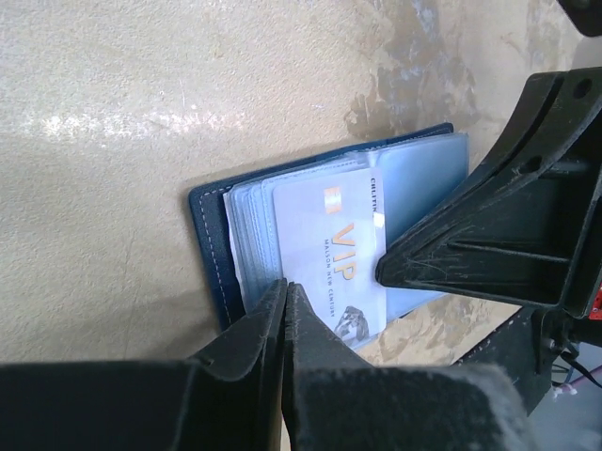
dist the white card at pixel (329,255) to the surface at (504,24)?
232 millimeters.
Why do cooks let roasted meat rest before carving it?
Resting helps the meat hold on to its juices when it's cut.
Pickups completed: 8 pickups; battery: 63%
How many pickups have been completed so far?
8 pickups
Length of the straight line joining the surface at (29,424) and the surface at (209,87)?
125 millimeters.
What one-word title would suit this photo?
Gripping
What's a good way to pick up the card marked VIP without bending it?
Hold it lightly by its edges
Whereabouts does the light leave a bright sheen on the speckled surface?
Towards the upper left
